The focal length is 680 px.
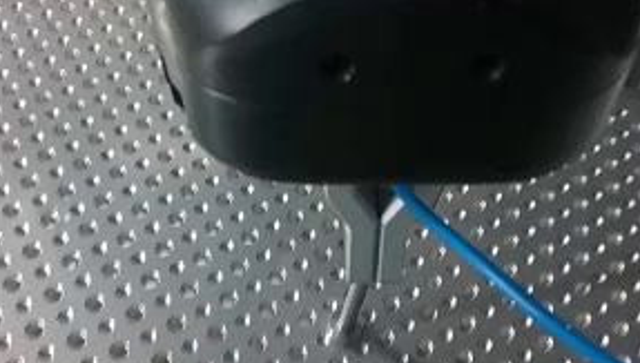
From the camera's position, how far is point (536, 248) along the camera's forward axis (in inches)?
14.82

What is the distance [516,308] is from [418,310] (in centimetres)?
5.3

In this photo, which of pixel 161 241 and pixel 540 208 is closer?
pixel 161 241

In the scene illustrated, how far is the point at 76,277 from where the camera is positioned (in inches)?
12.99

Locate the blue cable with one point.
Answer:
(558,330)

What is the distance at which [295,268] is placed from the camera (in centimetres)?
35.3

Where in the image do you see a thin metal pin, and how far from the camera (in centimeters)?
(351, 317), 31.7 centimeters

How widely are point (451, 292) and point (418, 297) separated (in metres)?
0.019

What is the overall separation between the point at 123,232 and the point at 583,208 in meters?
0.262

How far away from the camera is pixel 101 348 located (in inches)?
12.15

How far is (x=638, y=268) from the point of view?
0.377 metres

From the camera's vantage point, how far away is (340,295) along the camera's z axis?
342 mm

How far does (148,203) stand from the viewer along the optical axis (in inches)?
14.29

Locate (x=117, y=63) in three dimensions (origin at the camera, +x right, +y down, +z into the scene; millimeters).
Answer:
(-125, -72, 426)

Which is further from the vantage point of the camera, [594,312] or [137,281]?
[594,312]

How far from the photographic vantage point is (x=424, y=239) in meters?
0.371

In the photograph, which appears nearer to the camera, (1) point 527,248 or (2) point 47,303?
(2) point 47,303

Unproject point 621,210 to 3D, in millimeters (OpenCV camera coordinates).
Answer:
(179, 17, 402)
